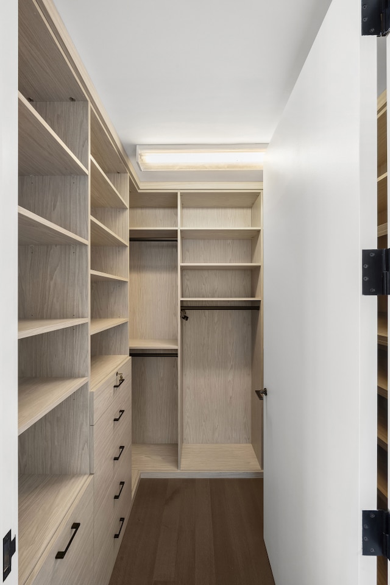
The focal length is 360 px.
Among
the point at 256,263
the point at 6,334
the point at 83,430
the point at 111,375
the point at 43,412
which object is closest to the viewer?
the point at 6,334

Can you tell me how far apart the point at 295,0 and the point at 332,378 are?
1.30m

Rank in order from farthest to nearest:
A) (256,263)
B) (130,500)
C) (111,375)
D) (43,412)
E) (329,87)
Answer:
(256,263), (130,500), (111,375), (43,412), (329,87)

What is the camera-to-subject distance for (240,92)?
188 cm

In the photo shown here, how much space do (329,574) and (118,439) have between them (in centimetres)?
143

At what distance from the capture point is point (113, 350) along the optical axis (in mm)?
2609

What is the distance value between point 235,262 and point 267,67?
185 cm

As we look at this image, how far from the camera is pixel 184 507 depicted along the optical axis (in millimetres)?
2512

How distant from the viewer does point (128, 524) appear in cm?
233

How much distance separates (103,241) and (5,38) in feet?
5.72

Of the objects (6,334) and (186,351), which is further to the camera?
(186,351)

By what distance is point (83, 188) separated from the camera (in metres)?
1.68

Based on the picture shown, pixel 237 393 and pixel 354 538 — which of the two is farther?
pixel 237 393

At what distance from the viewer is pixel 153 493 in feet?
8.82

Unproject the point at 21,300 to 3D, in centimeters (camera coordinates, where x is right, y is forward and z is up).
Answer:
(-78, 164, -3)

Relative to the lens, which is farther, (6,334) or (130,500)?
(130,500)

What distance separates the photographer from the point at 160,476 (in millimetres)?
2891

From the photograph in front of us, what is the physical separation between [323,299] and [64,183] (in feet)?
4.20

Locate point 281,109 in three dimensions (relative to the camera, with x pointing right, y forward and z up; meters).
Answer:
(0.49, 2.07, 1.04)

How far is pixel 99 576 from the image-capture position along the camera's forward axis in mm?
1682

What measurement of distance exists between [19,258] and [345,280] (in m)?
1.40

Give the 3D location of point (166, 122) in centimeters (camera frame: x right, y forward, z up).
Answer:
(-17, 221, 104)

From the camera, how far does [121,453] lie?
2207mm
